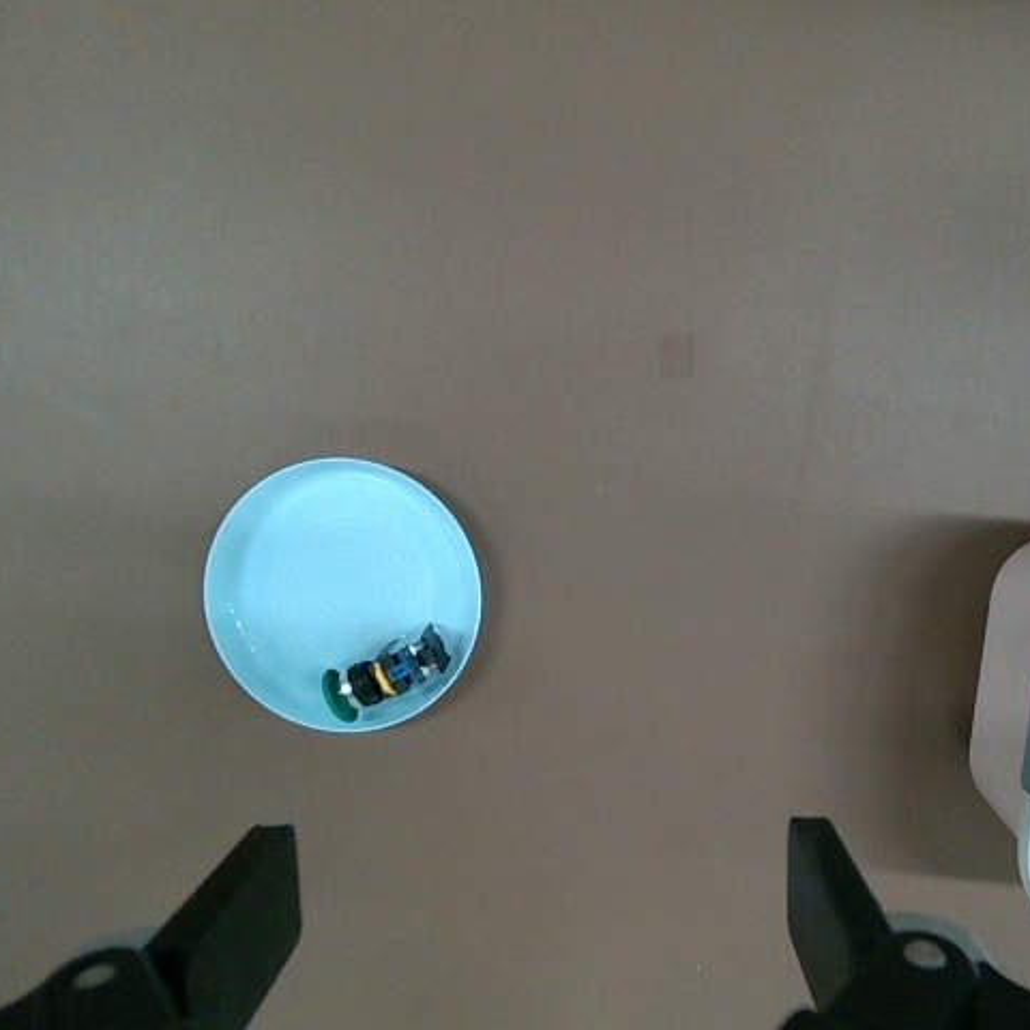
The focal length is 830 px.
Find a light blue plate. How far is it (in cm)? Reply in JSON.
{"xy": [340, 556], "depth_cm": 56.5}
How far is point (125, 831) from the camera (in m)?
0.586
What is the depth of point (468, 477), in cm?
56.1
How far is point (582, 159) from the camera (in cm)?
53.9
